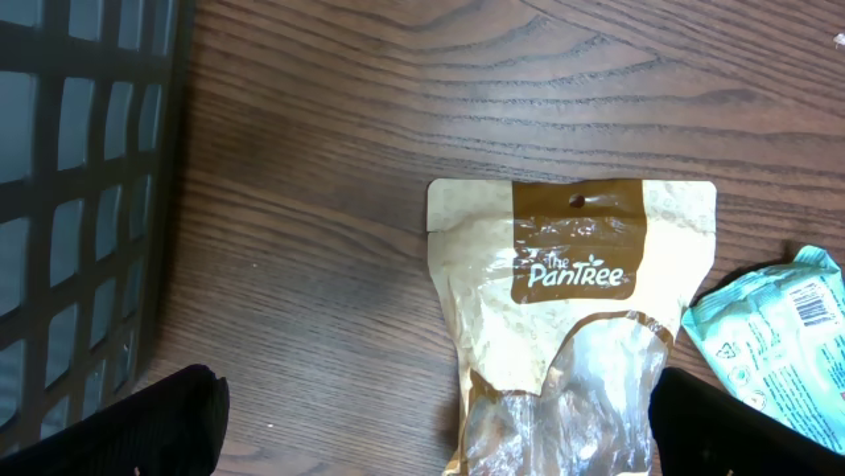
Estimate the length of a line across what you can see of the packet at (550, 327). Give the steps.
True size ≈ 13.0 cm
Edges: (448, 327), (677, 327)
Size in the image = 677 - 448 = 229 px
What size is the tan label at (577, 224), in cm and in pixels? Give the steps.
True size ≈ 5.9 cm
Edges: (576, 184), (580, 297)
Size in the image = √((580 - 576)² + (297 - 184)²) = 113 px
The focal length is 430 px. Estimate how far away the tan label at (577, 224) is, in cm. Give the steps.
Depth = focal length · true size / size in the image = 430 · 5.9 / 113 = 22.5 cm
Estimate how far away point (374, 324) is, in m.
0.25
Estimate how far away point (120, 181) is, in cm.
15.5
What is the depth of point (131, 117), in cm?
15.0
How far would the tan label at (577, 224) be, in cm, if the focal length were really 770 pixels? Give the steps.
Depth = focal length · true size / size in the image = 770 · 5.9 / 113 = 40.2 cm
